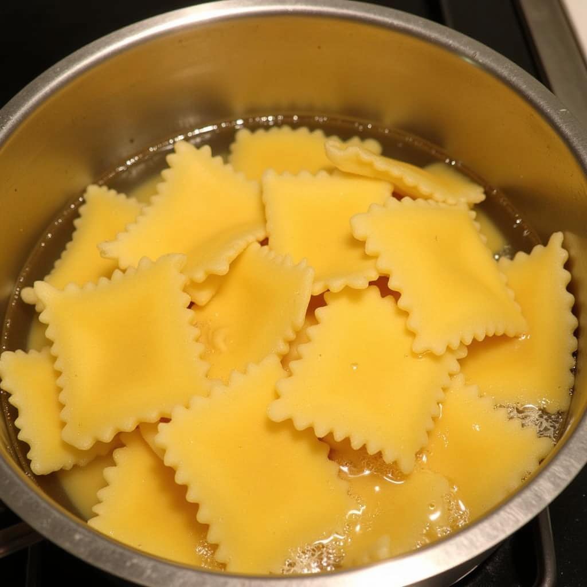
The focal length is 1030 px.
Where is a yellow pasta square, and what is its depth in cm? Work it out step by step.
Pixel: (254, 473)
Edges: (210, 395), (296, 547)
Size in the image = sqrt((296 - 210)^2 + (547 - 395)^2) = 175 px
Actual size: about 5.3 cm
Depth = focal length * actual size / size in the image = 1030 * 5.3 / 175 = 31.2 cm
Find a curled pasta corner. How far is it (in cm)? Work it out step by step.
Pixel: (395, 172)
Edges: (324, 147), (481, 201)
Size in the image = sqrt((481 - 324)^2 + (201 - 147)^2) = 166 px
Actual size: about 5.8 cm
Depth = focal length * actual size / size in the image = 1030 * 5.8 / 166 = 36.0 cm
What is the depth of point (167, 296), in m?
0.34
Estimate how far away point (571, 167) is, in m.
0.34
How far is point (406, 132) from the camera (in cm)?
40.6
